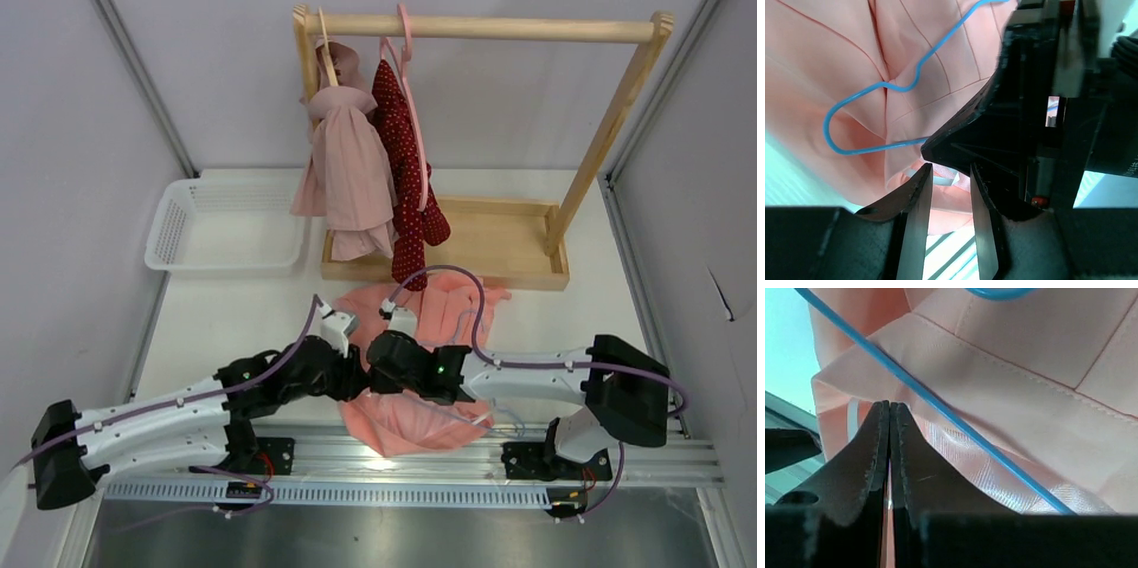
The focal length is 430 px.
depth at pixel (894, 384) (inches) ... 6
sensor-to-pixel (1001, 309) distance (inches) ... 5
depth at pixel (986, 401) (inches) ... 6
pixel (966, 364) depth estimate (inches) ... 5
distance between pixel (1001, 309) and pixel (1071, 554) (inches) ... 4
est. distance pixel (1105, 341) to pixel (943, 421) (inches) ... 2
